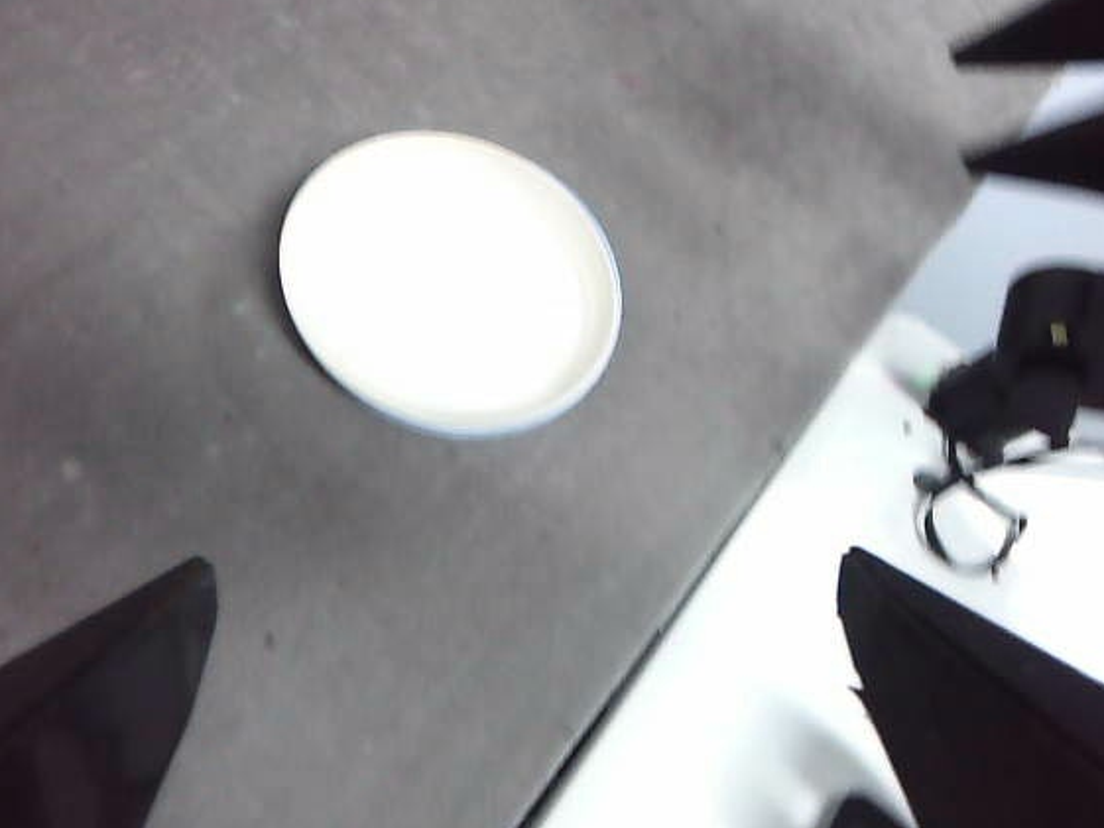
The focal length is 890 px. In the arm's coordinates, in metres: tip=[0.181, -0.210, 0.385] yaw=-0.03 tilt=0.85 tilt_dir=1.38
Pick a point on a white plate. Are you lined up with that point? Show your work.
White plate: pixel (451, 284)
Going straight down, the gripper lands at: (396, 761)
Gap right in the picture: about 0.013 m
Gap up in the picture: about 0.267 m
Picture right, in the arm's axes = (cos(yaw), sin(yaw)) = (cos(-0.03), sin(-0.03)) = (1.000, -0.030)
Picture up, in the arm's axes = (-sin(yaw), cos(yaw)) = (0.030, 1.000)
Move = gap right * picture right + gap up * picture up = 0.013 * (1.000, -0.030) + 0.267 * (0.030, 1.000) = (0.021, 0.267) m
Goal = tip + move = (0.181, -0.210) + (0.021, 0.267) = (0.202, 0.057) m
Length of the move = sqrt(0.021^2 + 0.267^2) = 0.268 m
Lined up (within 0.02 m)? 0.268 >= 0.02, so no
